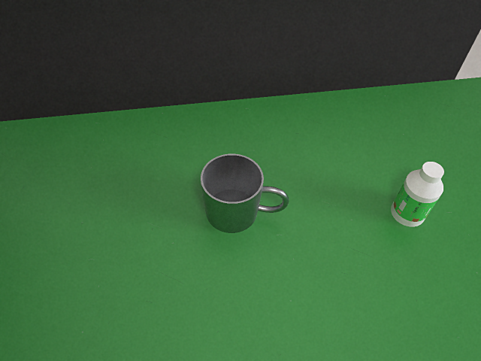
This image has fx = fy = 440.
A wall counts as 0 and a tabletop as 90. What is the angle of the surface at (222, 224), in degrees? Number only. 4
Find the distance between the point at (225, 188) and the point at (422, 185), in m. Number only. 0.303
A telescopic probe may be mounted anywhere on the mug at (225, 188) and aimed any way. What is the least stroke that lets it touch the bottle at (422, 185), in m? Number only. 0.175
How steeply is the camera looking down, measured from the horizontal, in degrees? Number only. 52
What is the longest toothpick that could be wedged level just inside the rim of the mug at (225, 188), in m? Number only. 0.087
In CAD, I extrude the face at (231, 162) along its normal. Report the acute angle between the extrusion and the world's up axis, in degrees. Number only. 88
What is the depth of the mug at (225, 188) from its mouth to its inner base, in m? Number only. 0.082
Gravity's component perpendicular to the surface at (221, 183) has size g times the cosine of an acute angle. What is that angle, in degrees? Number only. 86
